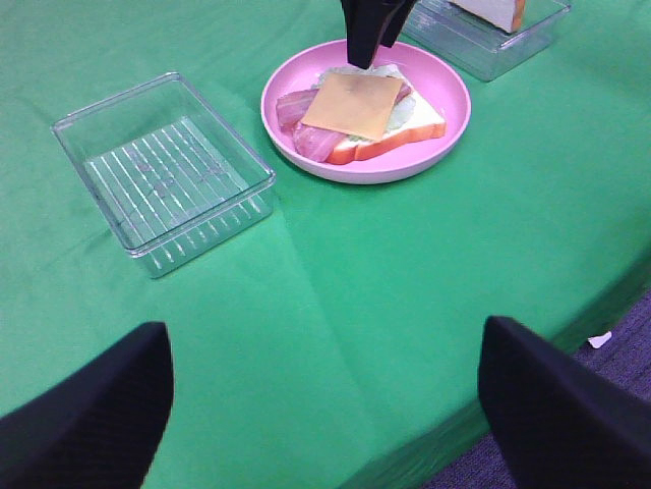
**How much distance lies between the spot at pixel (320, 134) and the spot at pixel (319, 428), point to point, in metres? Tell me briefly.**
Approximately 0.267 m.

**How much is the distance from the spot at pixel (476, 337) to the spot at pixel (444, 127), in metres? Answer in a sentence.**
The distance is about 0.216 m.

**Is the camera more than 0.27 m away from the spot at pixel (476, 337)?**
Yes

